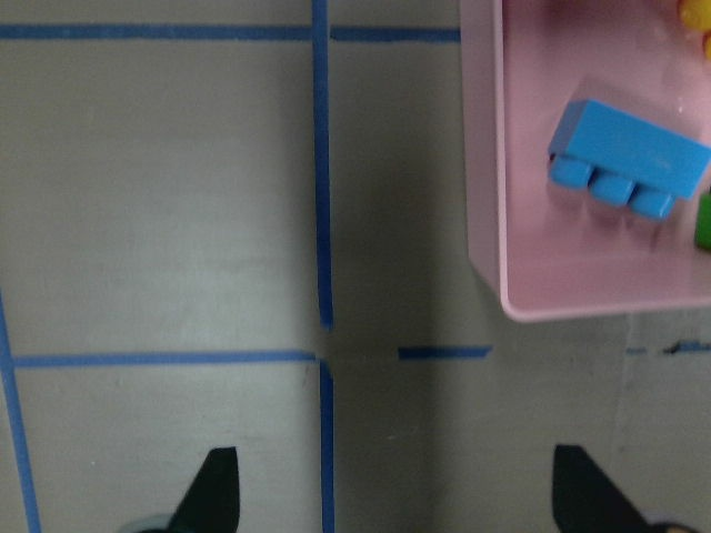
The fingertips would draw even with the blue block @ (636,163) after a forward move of 177 millimeters.
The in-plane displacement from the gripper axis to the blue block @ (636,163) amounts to 164 millimeters right and 106 millimeters up.
